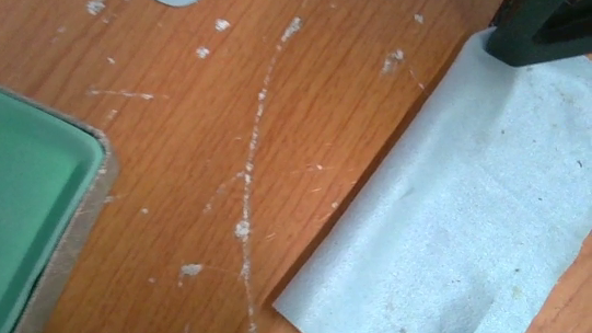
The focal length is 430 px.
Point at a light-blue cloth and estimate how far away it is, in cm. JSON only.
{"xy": [450, 251], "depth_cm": 14.4}
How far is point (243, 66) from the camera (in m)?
0.148
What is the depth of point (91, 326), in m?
0.135
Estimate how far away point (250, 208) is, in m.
0.142
